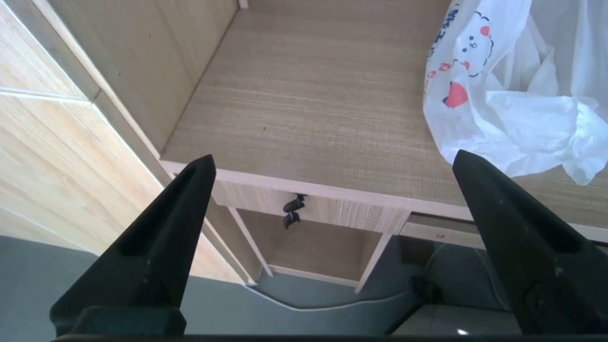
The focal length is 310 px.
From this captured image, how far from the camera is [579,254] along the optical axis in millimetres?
77

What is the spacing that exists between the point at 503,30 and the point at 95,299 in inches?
15.50

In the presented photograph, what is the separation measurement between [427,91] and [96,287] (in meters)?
0.338

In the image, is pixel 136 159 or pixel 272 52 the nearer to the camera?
pixel 136 159

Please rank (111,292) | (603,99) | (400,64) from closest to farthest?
(111,292)
(603,99)
(400,64)

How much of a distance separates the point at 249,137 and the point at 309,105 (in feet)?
0.286

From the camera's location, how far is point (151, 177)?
14.74 inches

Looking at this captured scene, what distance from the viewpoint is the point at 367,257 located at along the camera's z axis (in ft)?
2.254

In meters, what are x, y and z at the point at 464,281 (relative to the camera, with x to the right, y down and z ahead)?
(0.472, 0.304, 0.907)

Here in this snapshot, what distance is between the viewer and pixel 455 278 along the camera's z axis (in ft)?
2.988

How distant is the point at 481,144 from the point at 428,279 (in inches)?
29.00

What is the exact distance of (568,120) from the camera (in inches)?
9.01

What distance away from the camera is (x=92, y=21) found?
24.6cm

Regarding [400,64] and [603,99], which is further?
[400,64]

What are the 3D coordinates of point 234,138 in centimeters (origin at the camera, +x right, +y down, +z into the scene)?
(-8.3, -4.8, 37.2)

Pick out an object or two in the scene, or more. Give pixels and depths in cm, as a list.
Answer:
- small dark handle [291,208]: 37.7 cm

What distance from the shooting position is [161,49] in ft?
1.101

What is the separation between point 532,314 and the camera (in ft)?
0.274
